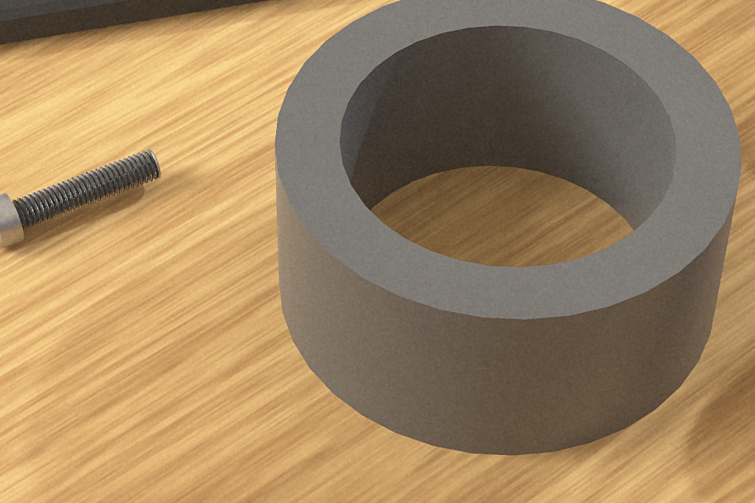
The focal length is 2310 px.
How far from the camera would you say point <403, 296> is (m)? Answer: Approx. 0.489 m.
So how far away from us is point <468, 225> in this picture (m)? Answer: Approx. 0.568 m.
What distance separates point <727, 335> from the camera (m)? Answer: Approx. 0.545 m.
How far away from the viewer does the bolt seen at <74, 194> sit (m)? Answer: Approx. 0.562 m.
